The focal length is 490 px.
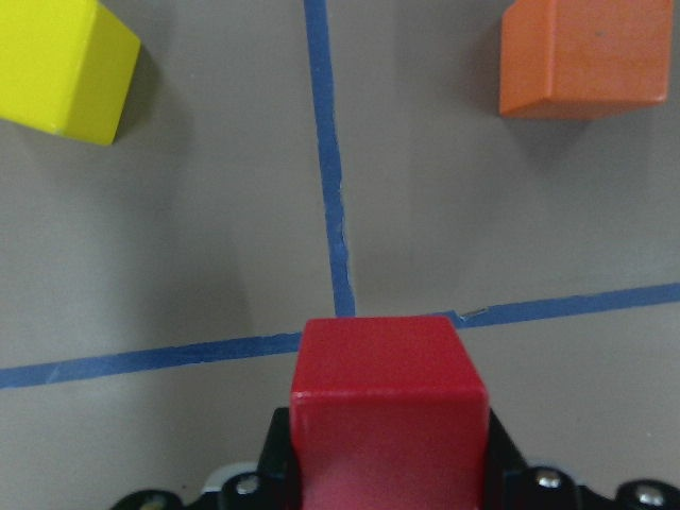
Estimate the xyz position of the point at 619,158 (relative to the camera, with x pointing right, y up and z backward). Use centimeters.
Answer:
(12.5, 4.3, -22.3)

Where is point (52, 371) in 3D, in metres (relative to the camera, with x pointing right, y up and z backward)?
(-0.135, -0.054, -0.227)

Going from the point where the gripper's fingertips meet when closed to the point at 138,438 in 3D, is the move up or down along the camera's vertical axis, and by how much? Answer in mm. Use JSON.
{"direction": "down", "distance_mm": 29}

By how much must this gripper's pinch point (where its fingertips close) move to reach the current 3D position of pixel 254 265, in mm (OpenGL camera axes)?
(-53, 54, -62)

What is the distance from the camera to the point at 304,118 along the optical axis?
0.702 ft

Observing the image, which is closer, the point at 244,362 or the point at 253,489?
the point at 253,489

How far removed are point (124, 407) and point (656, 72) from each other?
10.39 inches

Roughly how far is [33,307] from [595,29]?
0.852ft

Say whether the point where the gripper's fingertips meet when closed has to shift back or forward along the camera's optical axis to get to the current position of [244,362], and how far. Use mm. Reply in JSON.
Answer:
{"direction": "forward", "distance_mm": 67}

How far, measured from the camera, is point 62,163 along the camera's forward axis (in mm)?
213

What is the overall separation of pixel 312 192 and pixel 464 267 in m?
0.08

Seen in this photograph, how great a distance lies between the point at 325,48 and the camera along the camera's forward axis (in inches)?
8.30

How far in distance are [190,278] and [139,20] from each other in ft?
0.37

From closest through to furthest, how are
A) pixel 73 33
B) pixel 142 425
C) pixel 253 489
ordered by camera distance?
pixel 253 489, pixel 73 33, pixel 142 425

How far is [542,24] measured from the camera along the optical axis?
0.607 feet

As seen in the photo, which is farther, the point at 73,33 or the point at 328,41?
the point at 328,41

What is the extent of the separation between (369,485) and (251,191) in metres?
0.13

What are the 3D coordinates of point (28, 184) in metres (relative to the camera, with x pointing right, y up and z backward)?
(-0.138, 0.030, -0.213)

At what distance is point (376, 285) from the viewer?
22.6cm

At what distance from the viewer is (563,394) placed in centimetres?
23.8

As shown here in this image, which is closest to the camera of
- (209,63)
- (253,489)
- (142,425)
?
(253,489)

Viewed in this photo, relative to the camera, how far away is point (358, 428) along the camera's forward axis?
0.12m

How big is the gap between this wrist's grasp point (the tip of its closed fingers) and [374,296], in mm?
77

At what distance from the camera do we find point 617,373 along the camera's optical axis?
23.8 cm

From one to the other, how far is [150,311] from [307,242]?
0.258 feet

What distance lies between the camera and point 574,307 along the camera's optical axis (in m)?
0.23

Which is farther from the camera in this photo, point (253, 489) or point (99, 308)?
point (99, 308)
